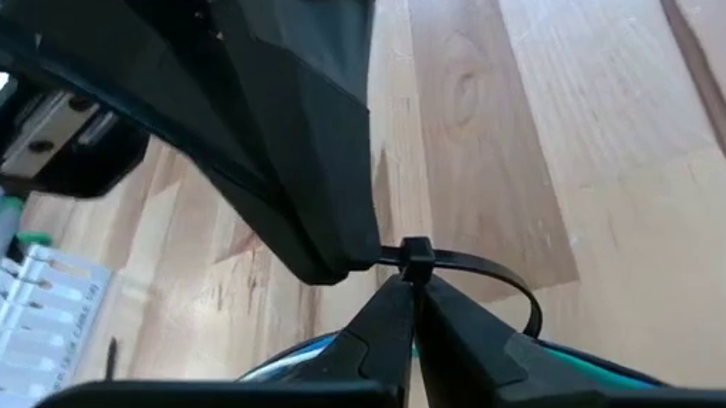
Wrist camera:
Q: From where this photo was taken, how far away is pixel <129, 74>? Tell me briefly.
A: It's 111 mm away.
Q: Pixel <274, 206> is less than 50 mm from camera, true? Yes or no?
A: no
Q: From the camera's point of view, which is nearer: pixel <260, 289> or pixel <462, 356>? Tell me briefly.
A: Pixel <462, 356>, it seems.
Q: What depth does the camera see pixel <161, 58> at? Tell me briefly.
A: Depth: 109 mm.
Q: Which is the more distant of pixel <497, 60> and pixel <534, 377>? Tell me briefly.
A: I'd go with pixel <497, 60>.
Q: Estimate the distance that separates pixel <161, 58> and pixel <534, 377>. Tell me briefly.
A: Close to 103 mm.
